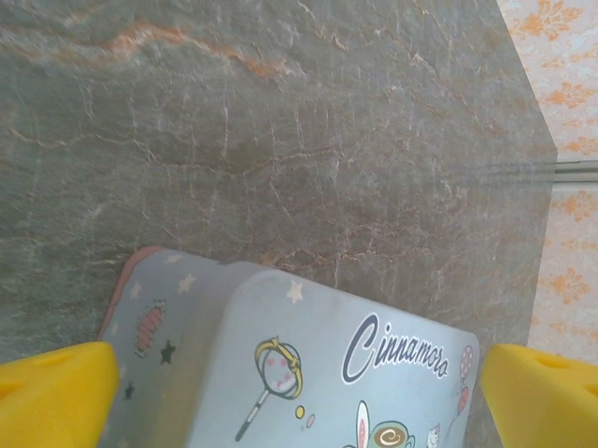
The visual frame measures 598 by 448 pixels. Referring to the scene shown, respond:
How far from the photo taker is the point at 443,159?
0.320 metres

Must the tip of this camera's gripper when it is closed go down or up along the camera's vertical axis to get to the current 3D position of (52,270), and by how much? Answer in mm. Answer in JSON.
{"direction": "up", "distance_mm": 19}

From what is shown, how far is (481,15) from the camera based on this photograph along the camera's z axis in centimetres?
35.8

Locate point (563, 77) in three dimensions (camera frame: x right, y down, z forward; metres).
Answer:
(0.344, -0.188, 0.465)

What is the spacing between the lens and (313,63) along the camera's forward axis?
0.203 metres

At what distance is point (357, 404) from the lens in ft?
0.398

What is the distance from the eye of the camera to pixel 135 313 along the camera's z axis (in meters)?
0.118

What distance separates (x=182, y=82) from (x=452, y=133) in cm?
26.1

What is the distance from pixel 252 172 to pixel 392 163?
0.127 meters

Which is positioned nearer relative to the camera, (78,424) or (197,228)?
(78,424)

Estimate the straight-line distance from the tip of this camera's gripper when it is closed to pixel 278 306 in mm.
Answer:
15

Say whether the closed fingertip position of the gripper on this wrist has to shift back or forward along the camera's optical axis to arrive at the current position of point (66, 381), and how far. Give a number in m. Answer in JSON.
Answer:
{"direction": "back", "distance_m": 0.018}

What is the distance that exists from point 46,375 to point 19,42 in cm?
10.3

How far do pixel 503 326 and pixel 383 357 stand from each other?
42.5 centimetres

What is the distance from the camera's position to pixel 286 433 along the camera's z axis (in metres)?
0.099

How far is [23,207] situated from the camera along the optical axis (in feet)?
0.384

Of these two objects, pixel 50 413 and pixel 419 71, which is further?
pixel 419 71

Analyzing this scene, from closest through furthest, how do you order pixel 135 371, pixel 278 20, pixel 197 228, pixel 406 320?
pixel 135 371, pixel 406 320, pixel 197 228, pixel 278 20

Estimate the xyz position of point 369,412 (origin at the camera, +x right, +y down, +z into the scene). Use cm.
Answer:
(2.6, 6.5, 12.7)

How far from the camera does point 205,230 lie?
16.3 cm

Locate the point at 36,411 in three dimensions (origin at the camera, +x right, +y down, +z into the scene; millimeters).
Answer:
(-48, 34, 67)

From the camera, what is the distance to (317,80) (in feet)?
0.674

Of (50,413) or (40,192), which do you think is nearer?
(50,413)

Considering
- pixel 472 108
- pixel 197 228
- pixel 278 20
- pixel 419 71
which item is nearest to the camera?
pixel 197 228

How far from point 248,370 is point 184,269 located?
3.9 centimetres

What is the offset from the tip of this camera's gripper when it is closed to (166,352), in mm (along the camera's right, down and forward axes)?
(-35, -1, 4)

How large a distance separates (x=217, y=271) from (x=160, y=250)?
48mm
